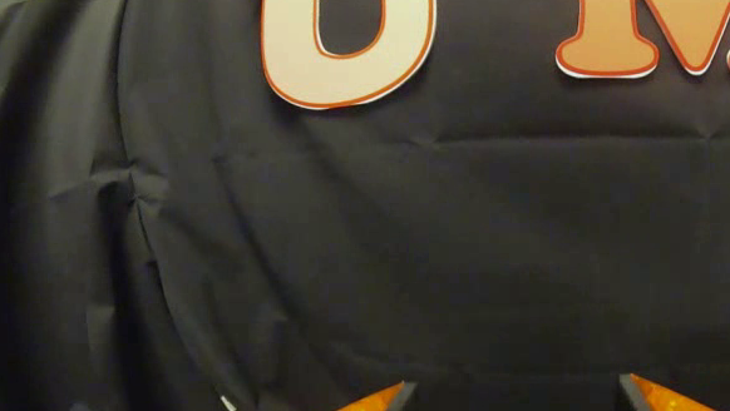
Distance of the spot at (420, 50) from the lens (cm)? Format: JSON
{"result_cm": 45.1}
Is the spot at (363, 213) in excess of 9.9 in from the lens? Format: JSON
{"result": true}
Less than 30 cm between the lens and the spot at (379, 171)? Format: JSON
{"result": false}
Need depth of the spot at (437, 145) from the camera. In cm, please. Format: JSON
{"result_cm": 46.9}
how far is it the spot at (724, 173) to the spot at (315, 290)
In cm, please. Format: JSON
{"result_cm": 58.8}
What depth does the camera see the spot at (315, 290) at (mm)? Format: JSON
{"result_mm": 606}
